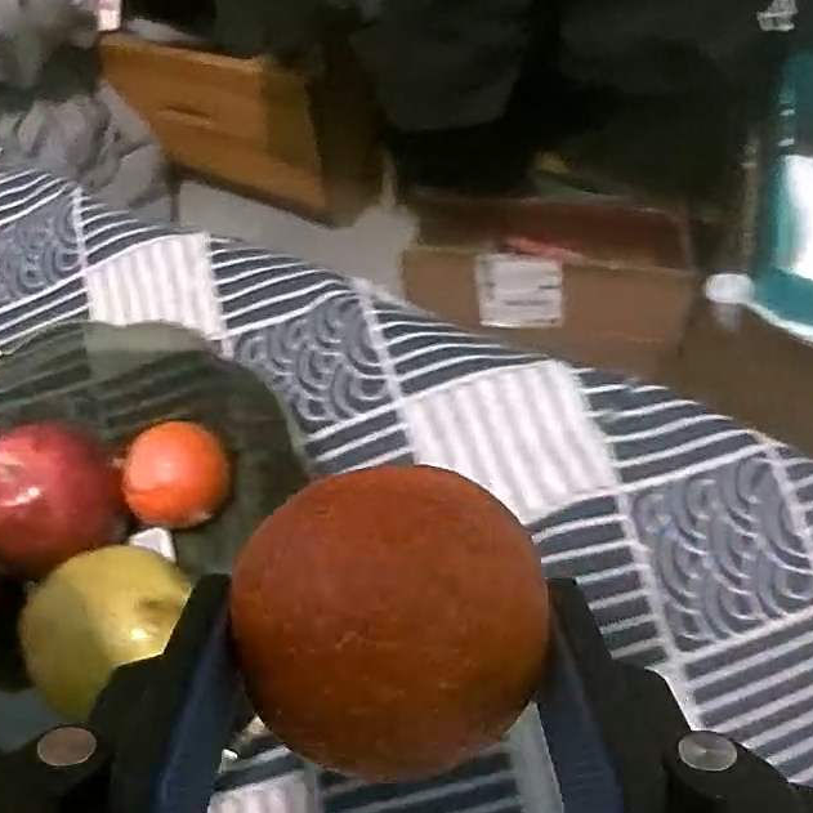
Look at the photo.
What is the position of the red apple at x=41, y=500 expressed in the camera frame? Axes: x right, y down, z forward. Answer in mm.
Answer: (-140, 41, 302)
